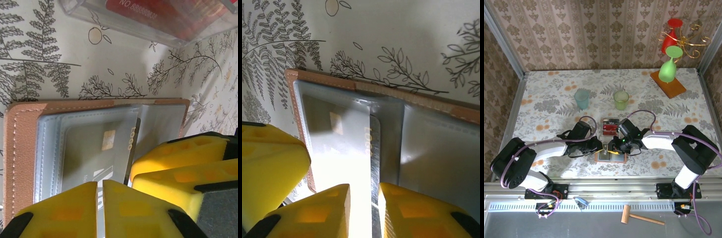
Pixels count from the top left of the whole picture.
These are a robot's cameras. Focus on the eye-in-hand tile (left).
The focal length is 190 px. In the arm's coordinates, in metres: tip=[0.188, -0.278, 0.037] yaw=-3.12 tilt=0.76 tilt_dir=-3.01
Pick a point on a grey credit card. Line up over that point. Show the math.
Grey credit card: pixel (90, 144)
Spot straight below the gripper: (78, 174)
Error right in the picture ≈ 0.009 m
Error up in the picture ≈ 0.015 m
Picture right, in the arm's axes = (cos(yaw), sin(yaw)) = (cos(-3.12), sin(-3.12)) = (-1.000, -0.022)
Picture up, in the arm's axes = (-sin(yaw), cos(yaw)) = (0.022, -1.000)
Move = error right * picture right + error up * picture up = 0.009 * (-1.000, -0.022) + 0.015 * (0.022, -1.000) = (-0.009, -0.015) m
New position = tip + move = (0.188, -0.278) + (-0.009, -0.015) = (0.179, -0.293) m
Distance to move = sqrt((-0.009)^2 + (-0.015)^2) = 0.017 m
Already lined up (within 0.02 m)? 0.017 < 0.02, so yes
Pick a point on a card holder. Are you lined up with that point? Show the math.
Card holder: pixel (18, 149)
Spot straight below the gripper: (78, 174)
Error right in the picture ≈ -0.027 m
Error up in the picture ≈ 0.026 m
Picture right, in the arm's axes = (cos(yaw), sin(yaw)) = (cos(-3.12), sin(-3.12)) = (-1.000, -0.022)
Picture up, in the arm's axes = (-sin(yaw), cos(yaw)) = (0.022, -1.000)
Move = error right * picture right + error up * picture up = -0.027 * (-1.000, -0.022) + 0.026 * (0.022, -1.000) = (0.028, -0.025) m
New position = tip + move = (0.188, -0.278) + (0.028, -0.025) = (0.216, -0.303) m
Distance to move = sqrt(0.028^2 + (-0.025)^2) = 0.038 m
Lined up (within 0.02 m)? 0.038 >= 0.02, so no
